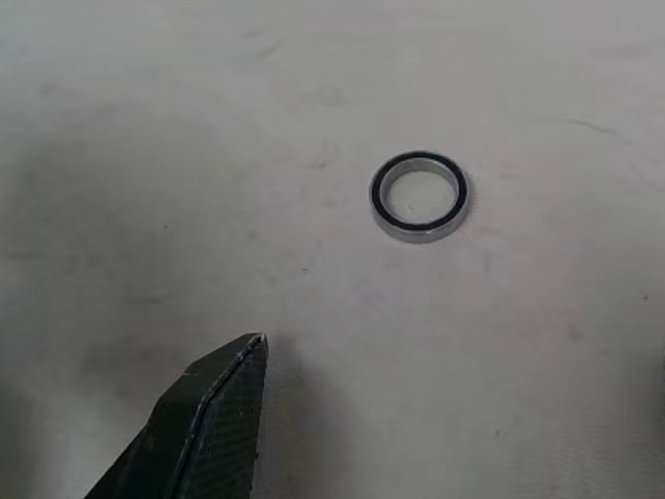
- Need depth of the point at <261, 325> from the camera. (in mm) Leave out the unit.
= 115
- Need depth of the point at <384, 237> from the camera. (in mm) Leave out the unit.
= 121
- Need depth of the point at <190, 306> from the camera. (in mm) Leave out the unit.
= 119
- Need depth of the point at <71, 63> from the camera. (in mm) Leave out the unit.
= 159
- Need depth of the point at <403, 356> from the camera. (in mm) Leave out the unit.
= 108
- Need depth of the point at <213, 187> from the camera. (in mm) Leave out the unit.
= 133
